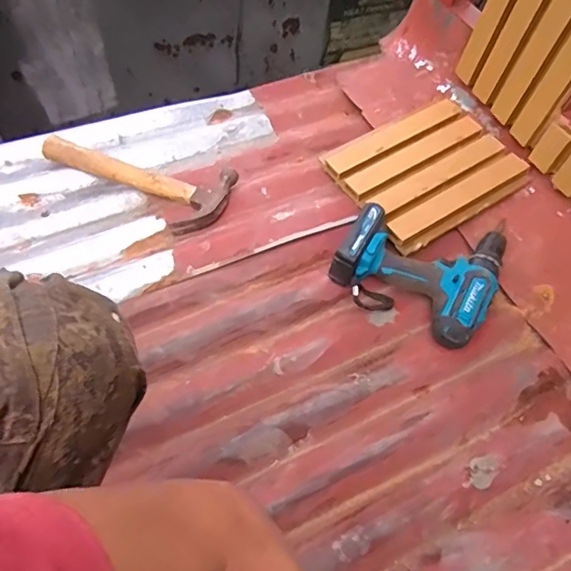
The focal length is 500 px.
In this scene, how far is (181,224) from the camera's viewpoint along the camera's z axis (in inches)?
28.56

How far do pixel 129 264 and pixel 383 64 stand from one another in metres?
0.573

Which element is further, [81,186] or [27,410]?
[81,186]

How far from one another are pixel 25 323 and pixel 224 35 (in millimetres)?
2099

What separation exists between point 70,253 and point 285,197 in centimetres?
33.2

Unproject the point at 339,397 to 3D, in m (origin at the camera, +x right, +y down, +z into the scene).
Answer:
(0.068, 0.142, 0.626)

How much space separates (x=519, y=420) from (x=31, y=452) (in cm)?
57.1

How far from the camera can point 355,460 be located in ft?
1.931

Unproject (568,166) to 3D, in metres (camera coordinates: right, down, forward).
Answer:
(0.402, -0.169, 0.703)

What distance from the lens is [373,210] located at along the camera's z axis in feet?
2.223

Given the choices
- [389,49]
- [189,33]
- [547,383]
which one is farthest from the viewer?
[189,33]

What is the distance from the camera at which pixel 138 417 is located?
0.603 metres

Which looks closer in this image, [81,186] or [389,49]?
[81,186]

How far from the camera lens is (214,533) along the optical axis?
23.1cm

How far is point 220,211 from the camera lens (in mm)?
743

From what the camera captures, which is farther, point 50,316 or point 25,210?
point 25,210

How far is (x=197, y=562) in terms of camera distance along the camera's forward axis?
0.217 metres

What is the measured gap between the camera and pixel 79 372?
0.252 metres

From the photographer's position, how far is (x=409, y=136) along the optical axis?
78.3 cm

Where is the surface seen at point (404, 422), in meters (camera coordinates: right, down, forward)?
(0.149, 0.172, 0.621)

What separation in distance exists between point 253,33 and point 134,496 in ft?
7.211

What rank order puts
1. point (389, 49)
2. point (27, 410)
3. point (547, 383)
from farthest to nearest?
point (389, 49), point (547, 383), point (27, 410)
